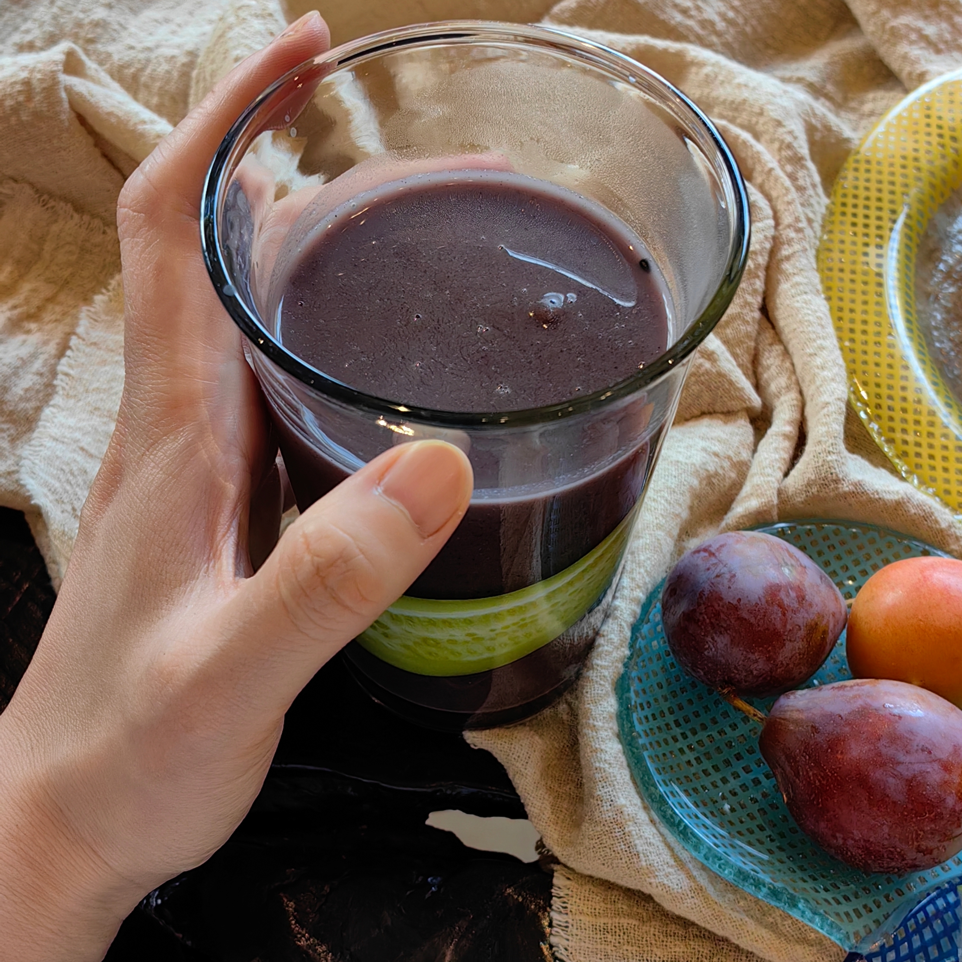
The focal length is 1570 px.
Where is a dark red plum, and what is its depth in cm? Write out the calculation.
Position in the image: (750, 614)
Edge pixels: (662, 596), (841, 631)
Size in pixels = √((841 - 662)² + (631 - 596)²) = 182 px
Actual size ≈ 3.7 cm
Distance = focal length · actual size / size in pixels = 1570 · 3.7 / 182 = 31.9 cm
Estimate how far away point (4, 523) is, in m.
0.38
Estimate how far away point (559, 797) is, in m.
0.34
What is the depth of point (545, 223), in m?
0.30
